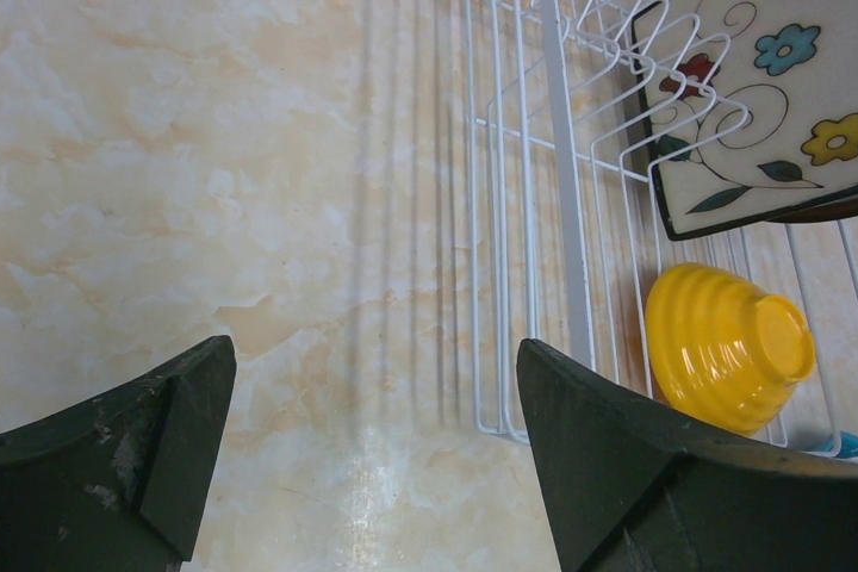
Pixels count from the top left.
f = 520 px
Straight-line distance, gripper fingertips to the square floral plate at x=778, y=167?
33.5 centimetres
